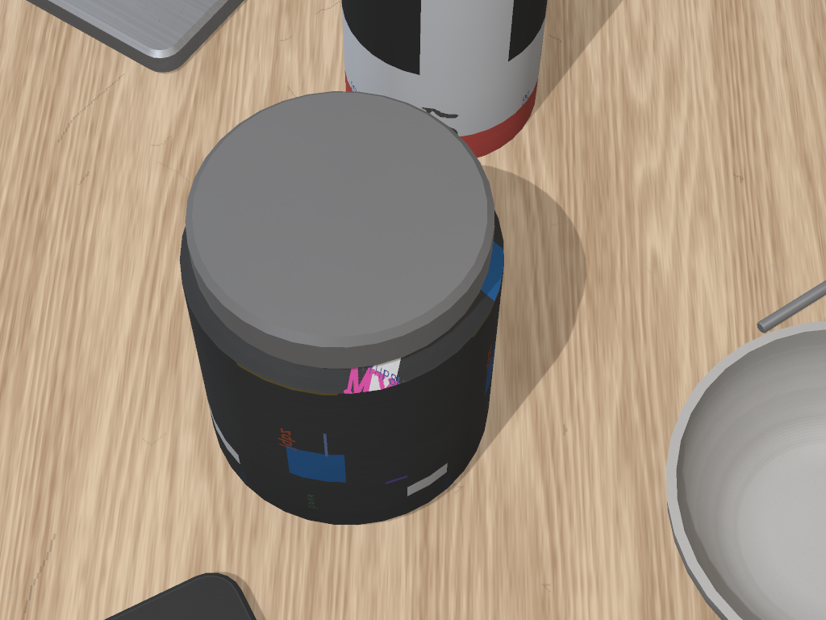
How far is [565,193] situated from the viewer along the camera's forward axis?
55.3cm

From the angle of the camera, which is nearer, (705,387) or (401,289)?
(401,289)

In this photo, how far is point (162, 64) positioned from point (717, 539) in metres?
0.259

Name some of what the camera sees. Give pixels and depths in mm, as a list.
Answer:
- jar (344,303): 399 mm

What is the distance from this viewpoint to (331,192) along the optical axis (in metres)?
0.417

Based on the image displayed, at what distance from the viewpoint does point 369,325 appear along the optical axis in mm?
396

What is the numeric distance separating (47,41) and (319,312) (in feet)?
0.788

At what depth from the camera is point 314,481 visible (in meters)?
0.457

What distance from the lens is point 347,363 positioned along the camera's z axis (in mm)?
402

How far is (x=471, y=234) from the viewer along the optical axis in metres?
0.410

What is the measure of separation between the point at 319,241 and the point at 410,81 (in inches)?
5.12

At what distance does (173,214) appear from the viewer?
54.7 cm

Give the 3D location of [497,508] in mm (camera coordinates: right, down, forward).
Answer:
(26, 61, 491)

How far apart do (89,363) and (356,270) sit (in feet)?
0.482

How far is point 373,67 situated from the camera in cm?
52.8

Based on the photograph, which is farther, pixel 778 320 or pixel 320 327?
pixel 778 320

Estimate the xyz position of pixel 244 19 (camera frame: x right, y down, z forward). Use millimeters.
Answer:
(-63, -108, 592)

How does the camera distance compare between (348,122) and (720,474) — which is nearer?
(348,122)
